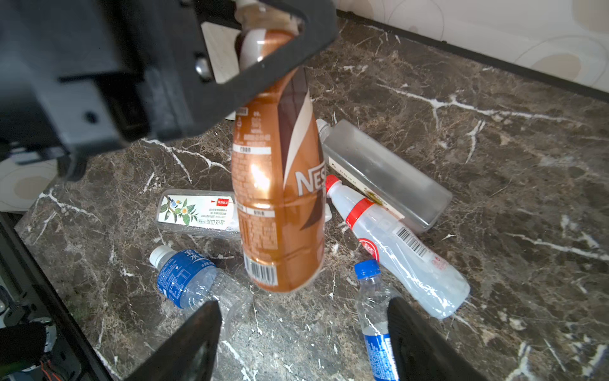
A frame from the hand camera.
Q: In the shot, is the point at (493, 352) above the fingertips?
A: Nope.
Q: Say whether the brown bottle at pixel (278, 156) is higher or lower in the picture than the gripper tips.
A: In the picture, the brown bottle at pixel (278, 156) appears higher than the gripper tips.
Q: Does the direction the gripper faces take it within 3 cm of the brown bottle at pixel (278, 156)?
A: Nope.
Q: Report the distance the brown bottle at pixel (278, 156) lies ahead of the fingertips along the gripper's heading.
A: Around 4.2 cm forward.
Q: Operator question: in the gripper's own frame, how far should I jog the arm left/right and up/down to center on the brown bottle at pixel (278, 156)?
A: Shift 1.2 cm left and 5.2 cm up.
